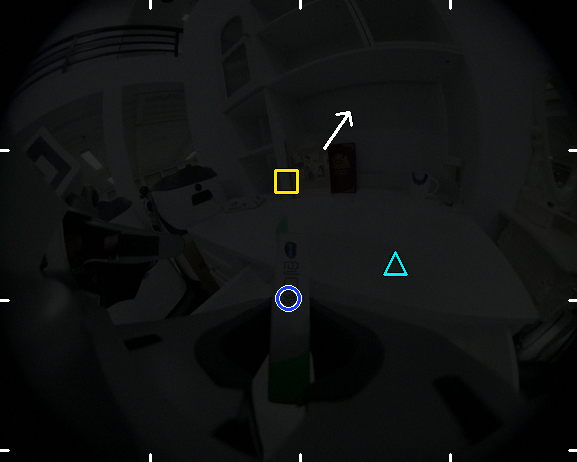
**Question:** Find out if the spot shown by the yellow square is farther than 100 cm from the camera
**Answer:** no

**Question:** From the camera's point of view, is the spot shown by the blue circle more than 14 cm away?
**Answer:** no

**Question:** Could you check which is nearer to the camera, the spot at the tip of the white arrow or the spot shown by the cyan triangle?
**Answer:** spot shown by the cyan triangle

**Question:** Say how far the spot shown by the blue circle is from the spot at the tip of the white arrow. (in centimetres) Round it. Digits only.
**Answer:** 74

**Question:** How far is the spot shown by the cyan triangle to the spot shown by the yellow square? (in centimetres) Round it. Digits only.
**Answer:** 52

